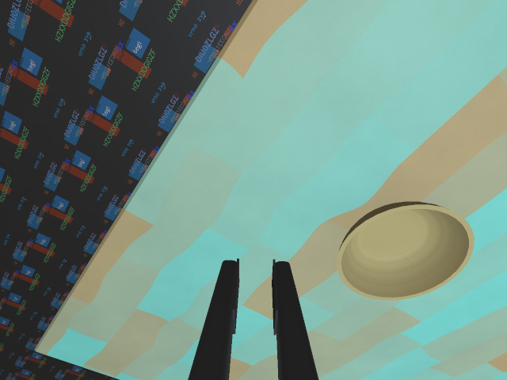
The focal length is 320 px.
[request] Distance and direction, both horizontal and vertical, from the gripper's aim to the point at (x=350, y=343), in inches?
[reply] 3.4 to the right, 7.4 down
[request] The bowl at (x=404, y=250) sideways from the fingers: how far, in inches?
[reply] 4.0 to the right
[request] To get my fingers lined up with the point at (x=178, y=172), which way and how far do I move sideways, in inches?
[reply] 1.9 to the left
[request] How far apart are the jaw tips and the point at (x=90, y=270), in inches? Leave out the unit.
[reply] 7.4
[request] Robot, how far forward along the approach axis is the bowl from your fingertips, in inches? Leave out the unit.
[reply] 3.6
